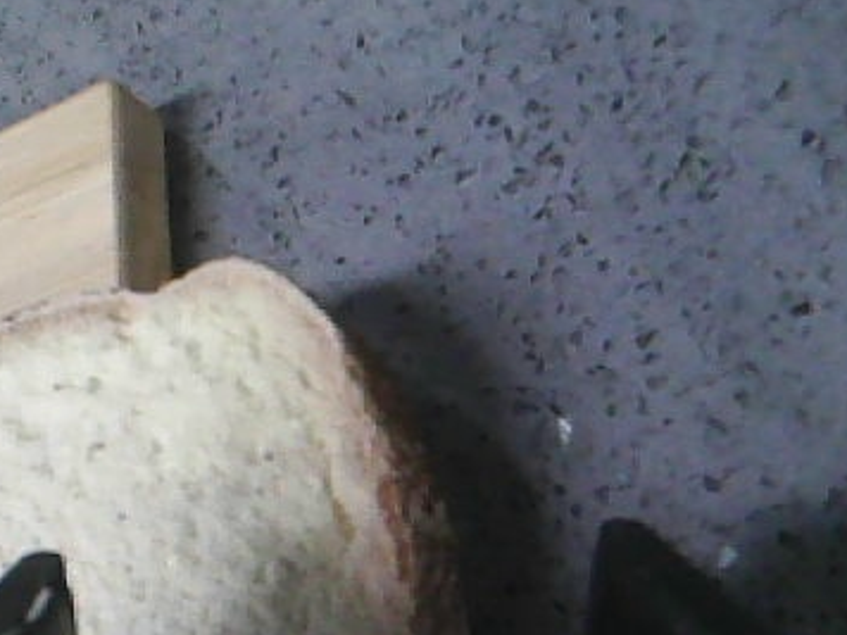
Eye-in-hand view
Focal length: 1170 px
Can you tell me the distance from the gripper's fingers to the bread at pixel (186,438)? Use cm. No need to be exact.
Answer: 5
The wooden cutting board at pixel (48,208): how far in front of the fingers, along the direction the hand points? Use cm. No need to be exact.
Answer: 11
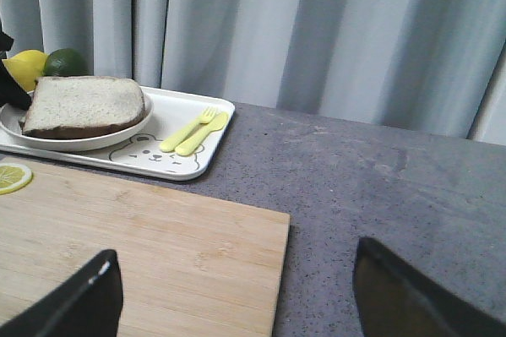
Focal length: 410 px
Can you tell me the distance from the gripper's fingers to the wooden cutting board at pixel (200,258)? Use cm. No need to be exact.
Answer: 25
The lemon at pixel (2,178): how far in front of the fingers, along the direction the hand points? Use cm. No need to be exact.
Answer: 29
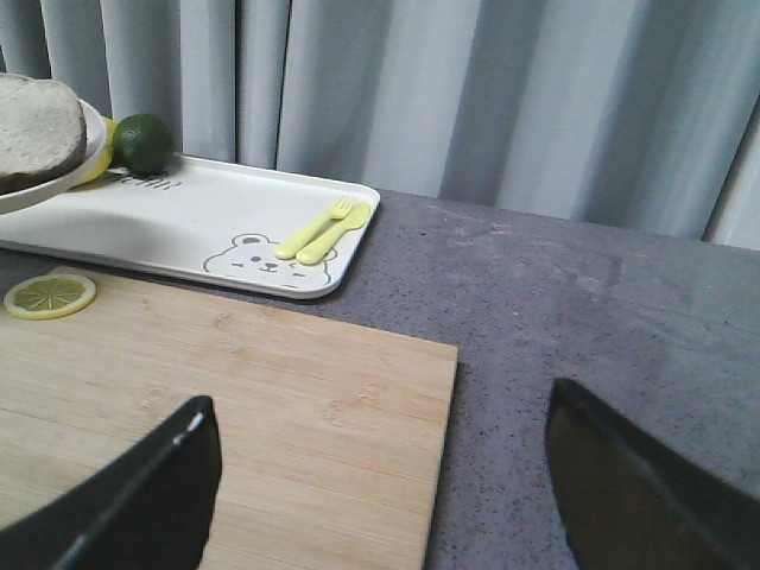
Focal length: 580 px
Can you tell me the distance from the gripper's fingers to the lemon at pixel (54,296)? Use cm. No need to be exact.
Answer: 39
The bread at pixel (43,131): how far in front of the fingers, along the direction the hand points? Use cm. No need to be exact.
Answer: 33
